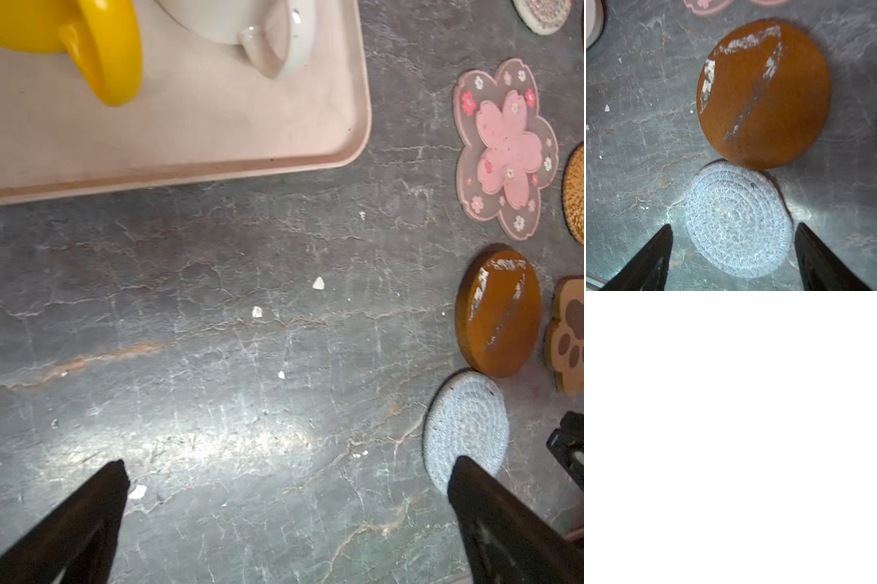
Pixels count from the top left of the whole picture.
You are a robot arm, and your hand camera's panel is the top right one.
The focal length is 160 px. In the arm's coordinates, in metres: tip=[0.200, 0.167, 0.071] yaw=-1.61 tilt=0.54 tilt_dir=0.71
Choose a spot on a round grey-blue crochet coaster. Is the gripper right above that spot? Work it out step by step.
Round grey-blue crochet coaster: at (739, 201)
Going straight down, the gripper lands at: (754, 194)
Error right in the picture: about -0.016 m
Error up in the picture: about -0.009 m
Picture right, in the arm's axes = (cos(yaw), sin(yaw)) = (cos(-1.61), sin(-1.61)) = (-0.039, -0.999)
Picture up, in the arm's axes = (-sin(yaw), cos(yaw)) = (0.999, -0.039)
Move = error right * picture right + error up * picture up = -0.016 * (-0.039, -0.999) + (-0.009) * (0.999, -0.039) = (-0.008, 0.016) m
Goal = tip + move = (0.200, 0.167) + (-0.008, 0.016) = (0.192, 0.183) m
Length of the move = sqrt((-0.008)^2 + 0.016^2) = 0.018 m
Lined up (within 0.02 m)? 0.018 < 0.02, so yes
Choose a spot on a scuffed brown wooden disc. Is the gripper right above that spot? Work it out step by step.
Scuffed brown wooden disc: at (764, 96)
Going straight down, the gripper lands at: (754, 194)
Error right in the picture: about 0.010 m
Error up in the picture: about 0.080 m
Picture right, in the arm's axes = (cos(yaw), sin(yaw)) = (cos(-1.61), sin(-1.61)) = (-0.039, -0.999)
Picture up, in the arm's axes = (-sin(yaw), cos(yaw)) = (0.999, -0.039)
Move = error right * picture right + error up * picture up = 0.010 * (-0.039, -0.999) + 0.080 * (0.999, -0.039) = (0.080, -0.013) m
Goal = tip + move = (0.200, 0.167) + (0.080, -0.013) = (0.280, 0.154) m
Length of the move = sqrt(0.080^2 + (-0.013)^2) = 0.081 m
Lined up (within 0.02 m)? 0.081 >= 0.02, so no
